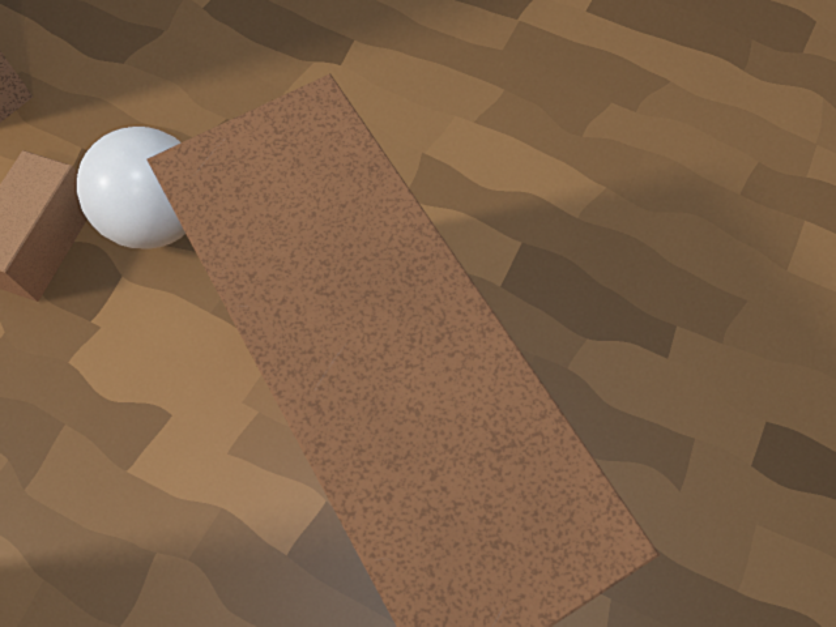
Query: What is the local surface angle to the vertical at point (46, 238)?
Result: 0°.
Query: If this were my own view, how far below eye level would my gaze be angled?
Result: 67°.
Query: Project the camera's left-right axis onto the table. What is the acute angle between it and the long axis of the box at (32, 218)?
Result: 71°.
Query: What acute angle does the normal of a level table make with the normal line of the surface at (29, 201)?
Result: 0°.
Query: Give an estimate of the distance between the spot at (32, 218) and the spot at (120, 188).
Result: 6 centimetres.
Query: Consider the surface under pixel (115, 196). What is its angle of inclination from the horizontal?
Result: 39°.
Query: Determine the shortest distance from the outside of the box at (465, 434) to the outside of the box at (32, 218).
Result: 10 centimetres.
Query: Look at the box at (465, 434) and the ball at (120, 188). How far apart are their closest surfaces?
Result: 4 centimetres.
